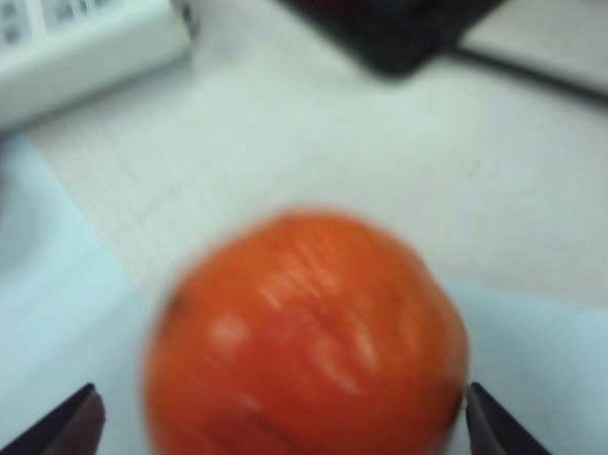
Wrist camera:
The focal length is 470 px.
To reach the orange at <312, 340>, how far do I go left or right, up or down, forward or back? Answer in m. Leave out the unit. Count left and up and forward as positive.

[-0.006, 0.012, 0.002]

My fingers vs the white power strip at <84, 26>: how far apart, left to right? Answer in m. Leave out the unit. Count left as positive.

0.094

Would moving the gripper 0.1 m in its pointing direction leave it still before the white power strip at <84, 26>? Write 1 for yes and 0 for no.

1

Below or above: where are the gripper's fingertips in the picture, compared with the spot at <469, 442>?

above

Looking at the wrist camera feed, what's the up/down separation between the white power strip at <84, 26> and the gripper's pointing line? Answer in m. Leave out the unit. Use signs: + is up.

0.042

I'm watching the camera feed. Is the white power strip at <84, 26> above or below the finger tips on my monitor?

above

